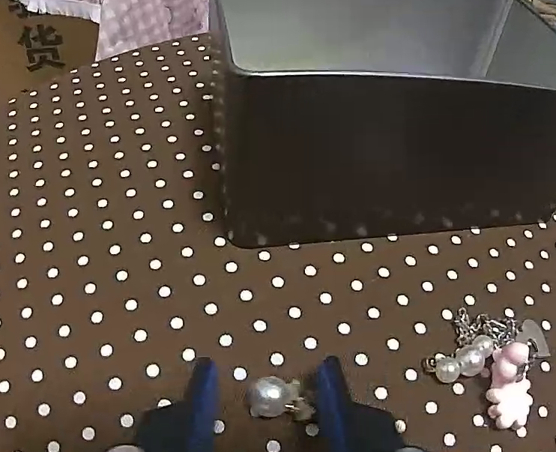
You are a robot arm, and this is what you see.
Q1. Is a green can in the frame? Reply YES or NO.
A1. NO

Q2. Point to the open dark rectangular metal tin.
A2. <405, 158>

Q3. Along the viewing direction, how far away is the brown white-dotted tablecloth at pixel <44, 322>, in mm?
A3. around 134 millimeters

